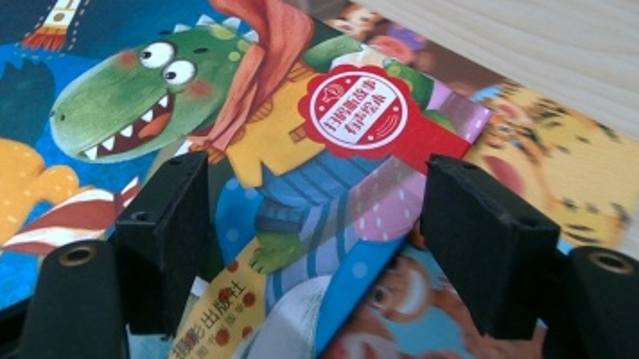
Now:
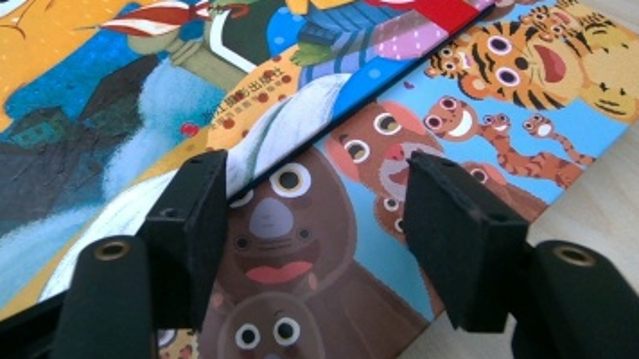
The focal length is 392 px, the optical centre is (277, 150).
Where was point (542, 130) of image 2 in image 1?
hidden
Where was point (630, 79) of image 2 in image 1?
[599, 189]
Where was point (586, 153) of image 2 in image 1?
hidden
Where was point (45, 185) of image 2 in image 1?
out of view
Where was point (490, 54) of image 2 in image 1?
hidden
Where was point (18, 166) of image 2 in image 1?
out of view
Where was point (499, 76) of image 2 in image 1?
hidden
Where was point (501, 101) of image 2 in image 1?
hidden
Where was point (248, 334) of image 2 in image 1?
out of view
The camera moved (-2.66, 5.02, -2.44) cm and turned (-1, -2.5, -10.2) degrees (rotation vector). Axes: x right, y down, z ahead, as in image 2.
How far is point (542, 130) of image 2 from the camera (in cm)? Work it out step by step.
In image 1: hidden, so can't triangulate
Depth: about 12.3 cm
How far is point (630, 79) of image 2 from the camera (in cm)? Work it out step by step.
In image 1: (599, 189)
Lens distortion: small
Corrected for the turn = (599, 189) rotated by (1, 2.5, 10.2) degrees = (616, 243)
Shift in y = 243 - 79 = 164 px
Pixels from centre = 243 - 150 = 93 px
Depth = (focal length * move down - pixels from centre * move ahead) / shift = (392 * 5.02 - 93 * (-2.44)) / 164 = (1967.84 - (-226.92)) / 164 = 2194.76 / 164 = 13.4 cm
